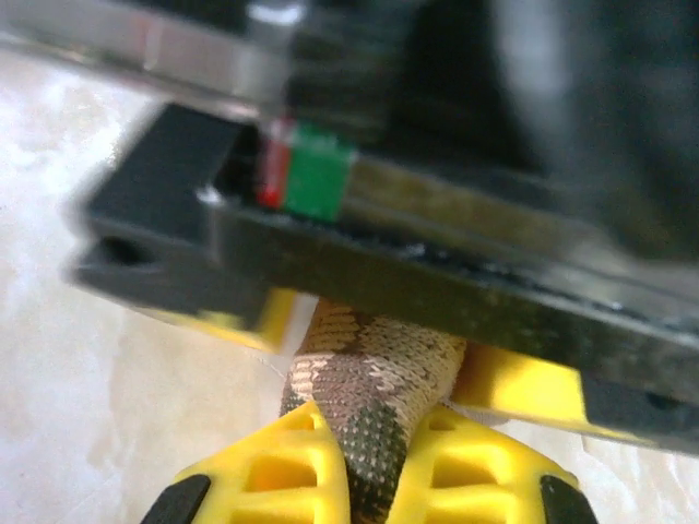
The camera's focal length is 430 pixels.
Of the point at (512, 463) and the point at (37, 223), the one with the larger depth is the point at (37, 223).
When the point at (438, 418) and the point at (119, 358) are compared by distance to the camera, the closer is the point at (438, 418).
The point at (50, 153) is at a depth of 4.2 inches.
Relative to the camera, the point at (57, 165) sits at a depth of 4.2 inches.
